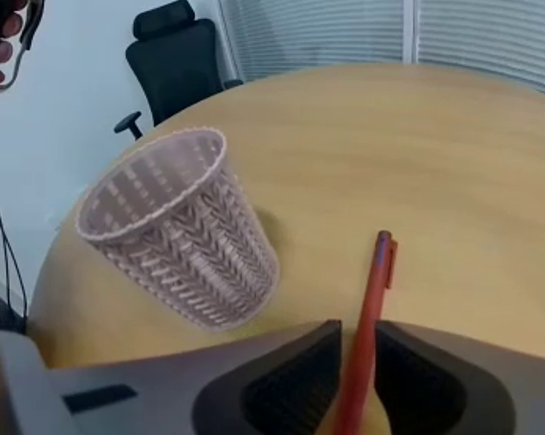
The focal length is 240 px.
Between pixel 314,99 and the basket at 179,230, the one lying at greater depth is pixel 314,99.
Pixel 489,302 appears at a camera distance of 10 centimetres.
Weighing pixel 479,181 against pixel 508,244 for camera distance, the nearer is pixel 508,244.
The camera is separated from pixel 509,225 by 12 centimetres.
